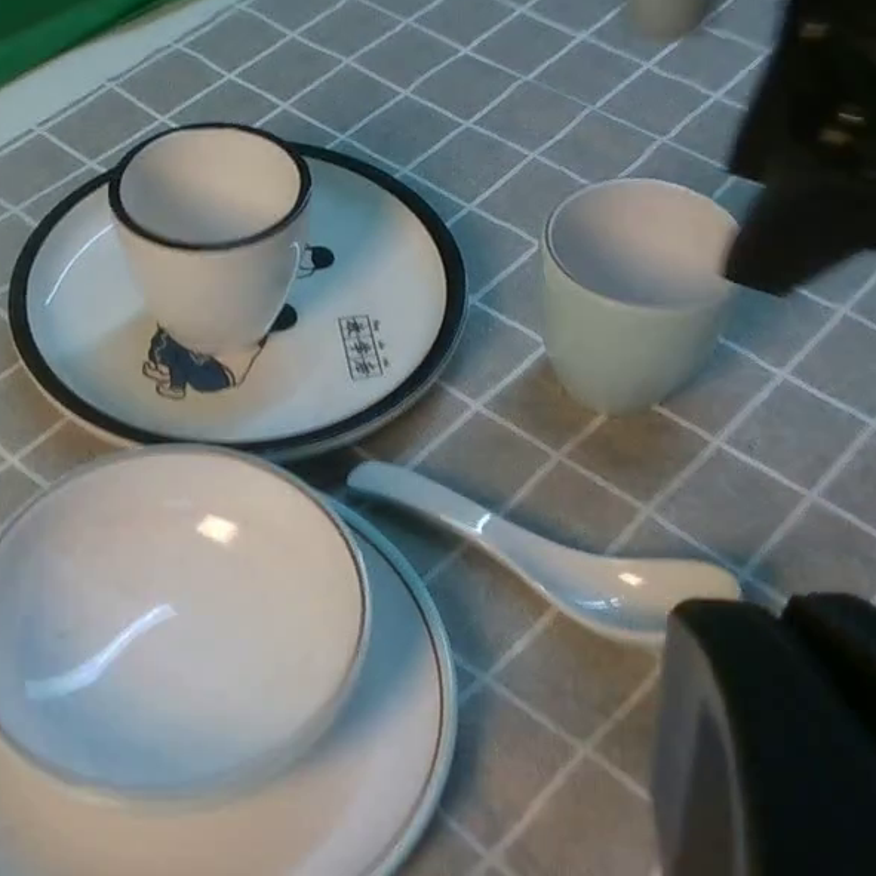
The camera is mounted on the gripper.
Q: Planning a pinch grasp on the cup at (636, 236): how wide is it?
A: approx. 6.3 cm
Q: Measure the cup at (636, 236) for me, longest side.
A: approx. 9.0 cm
